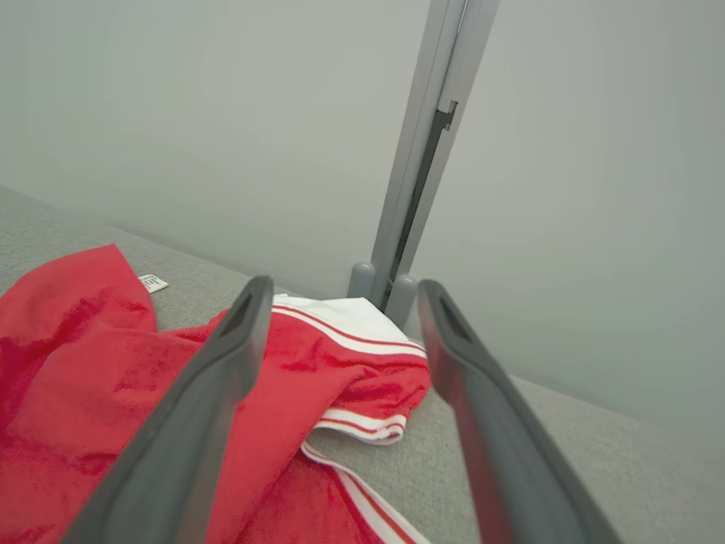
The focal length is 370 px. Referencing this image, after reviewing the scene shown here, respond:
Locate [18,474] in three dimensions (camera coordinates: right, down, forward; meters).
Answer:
(-0.169, 0.100, 0.169)

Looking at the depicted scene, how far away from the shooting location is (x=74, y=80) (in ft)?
1.845

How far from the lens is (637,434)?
12.11 inches

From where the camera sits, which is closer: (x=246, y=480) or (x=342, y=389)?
(x=246, y=480)

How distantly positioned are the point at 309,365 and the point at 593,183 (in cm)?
38.3

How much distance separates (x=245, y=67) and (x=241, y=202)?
0.198 metres

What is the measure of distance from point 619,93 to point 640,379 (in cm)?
40.1

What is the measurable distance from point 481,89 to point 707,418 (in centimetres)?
57.3

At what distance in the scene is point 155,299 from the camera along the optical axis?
0.299 meters

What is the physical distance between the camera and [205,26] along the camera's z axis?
1.513 feet

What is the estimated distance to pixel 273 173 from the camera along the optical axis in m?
0.543

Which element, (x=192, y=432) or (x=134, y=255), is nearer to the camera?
(x=192, y=432)

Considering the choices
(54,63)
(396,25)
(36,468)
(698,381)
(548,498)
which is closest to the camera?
(548,498)

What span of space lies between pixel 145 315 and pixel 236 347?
0.786ft

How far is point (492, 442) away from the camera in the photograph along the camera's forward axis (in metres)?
0.066

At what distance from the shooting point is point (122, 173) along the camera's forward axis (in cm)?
63.2

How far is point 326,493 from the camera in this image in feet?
0.676

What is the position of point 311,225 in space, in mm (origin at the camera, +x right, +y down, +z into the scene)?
(-79, -73, 572)

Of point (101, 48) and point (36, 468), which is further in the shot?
point (101, 48)

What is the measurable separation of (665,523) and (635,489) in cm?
2.4

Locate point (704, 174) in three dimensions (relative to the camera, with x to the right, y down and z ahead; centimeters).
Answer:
(36.3, -10.4, 39.0)

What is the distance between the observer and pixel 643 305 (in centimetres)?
48.5

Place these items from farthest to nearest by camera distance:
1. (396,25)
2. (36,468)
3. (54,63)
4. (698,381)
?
(54,63) → (698,381) → (396,25) → (36,468)
